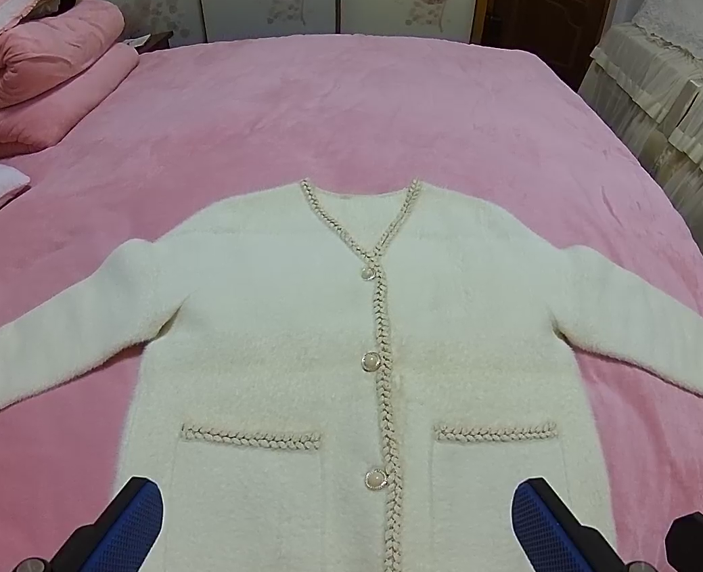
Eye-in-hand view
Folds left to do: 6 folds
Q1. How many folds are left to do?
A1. There are 6 folds left to do.

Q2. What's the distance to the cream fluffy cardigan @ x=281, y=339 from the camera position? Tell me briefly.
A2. About 49.8 cm.

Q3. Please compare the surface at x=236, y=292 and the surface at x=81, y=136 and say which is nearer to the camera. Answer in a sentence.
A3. The surface at x=236, y=292 is nearer.

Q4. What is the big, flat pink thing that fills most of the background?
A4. It is a bed with a pink cover.

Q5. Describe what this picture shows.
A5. A cream fuzzy cardigan with braided trim is laid out flat on a pink bed, with two blue and black gripper fingers at the bottom edge.

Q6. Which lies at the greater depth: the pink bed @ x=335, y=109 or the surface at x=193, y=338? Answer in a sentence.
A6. The farther one is the pink bed @ x=335, y=109.

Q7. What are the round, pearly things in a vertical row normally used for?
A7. fastening clothing

